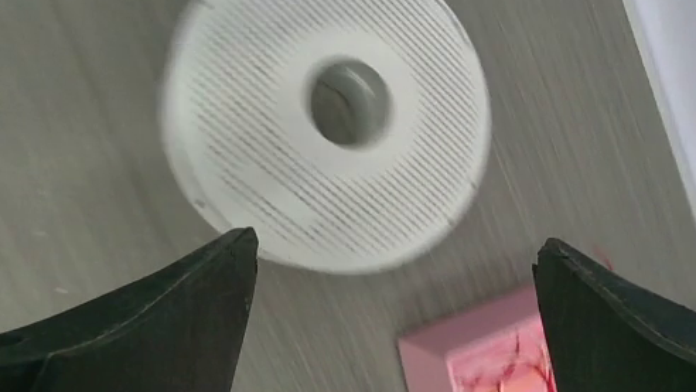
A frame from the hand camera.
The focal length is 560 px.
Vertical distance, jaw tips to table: 9 inches
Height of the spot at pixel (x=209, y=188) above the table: 3 inches
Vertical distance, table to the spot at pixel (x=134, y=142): 0 inches
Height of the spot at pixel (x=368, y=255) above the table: 3 inches
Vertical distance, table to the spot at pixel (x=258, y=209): 3 inches
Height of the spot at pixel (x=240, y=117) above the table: 3 inches
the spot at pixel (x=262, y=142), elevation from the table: 3 inches
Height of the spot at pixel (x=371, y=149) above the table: 3 inches
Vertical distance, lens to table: 14 inches
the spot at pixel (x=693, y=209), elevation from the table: 0 inches
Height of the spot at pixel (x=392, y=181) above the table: 3 inches
